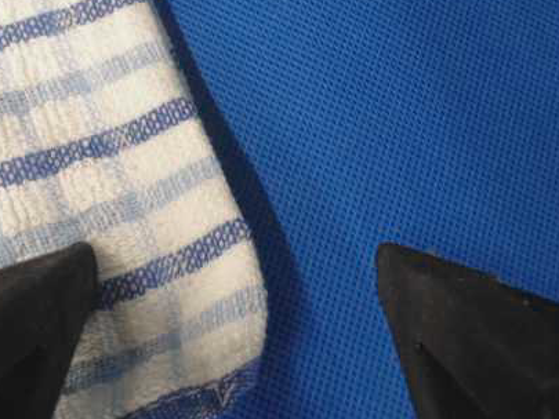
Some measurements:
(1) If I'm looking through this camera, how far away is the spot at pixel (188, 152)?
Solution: 15.1 cm.
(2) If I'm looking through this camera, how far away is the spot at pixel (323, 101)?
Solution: 17.0 cm.
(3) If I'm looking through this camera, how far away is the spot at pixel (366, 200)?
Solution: 16.8 cm.
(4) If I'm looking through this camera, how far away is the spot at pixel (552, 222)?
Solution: 17.4 cm.
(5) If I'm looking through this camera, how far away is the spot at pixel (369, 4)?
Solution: 17.6 cm.
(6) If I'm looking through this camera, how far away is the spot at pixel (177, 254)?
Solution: 15.0 cm.
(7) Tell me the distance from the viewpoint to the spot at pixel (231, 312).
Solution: 14.8 cm.
